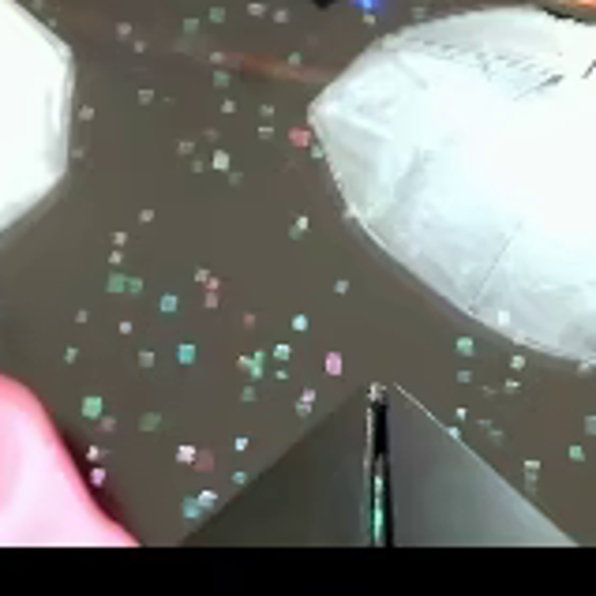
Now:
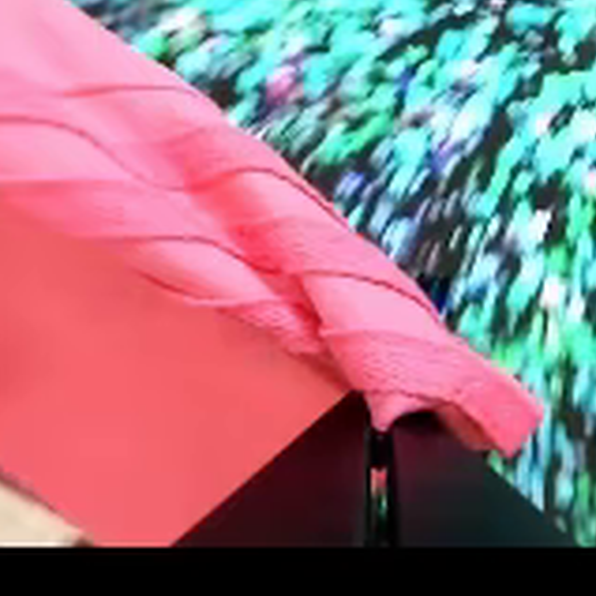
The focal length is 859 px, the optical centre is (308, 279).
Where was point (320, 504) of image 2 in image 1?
on the gripper
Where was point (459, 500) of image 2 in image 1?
on the gripper
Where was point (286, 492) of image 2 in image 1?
on the gripper
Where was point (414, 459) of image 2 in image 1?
on the gripper
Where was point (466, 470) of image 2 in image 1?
on the gripper
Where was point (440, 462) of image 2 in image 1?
on the gripper
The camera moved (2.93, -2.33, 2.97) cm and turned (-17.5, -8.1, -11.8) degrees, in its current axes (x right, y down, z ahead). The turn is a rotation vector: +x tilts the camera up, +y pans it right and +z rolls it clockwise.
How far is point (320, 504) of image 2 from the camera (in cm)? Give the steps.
In image 1: it moves with the camera, so can't triangulate
Depth ≈ 11.3 cm
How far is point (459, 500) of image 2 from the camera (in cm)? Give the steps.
In image 1: it moves with the camera, so can't triangulate
Depth ≈ 11.5 cm
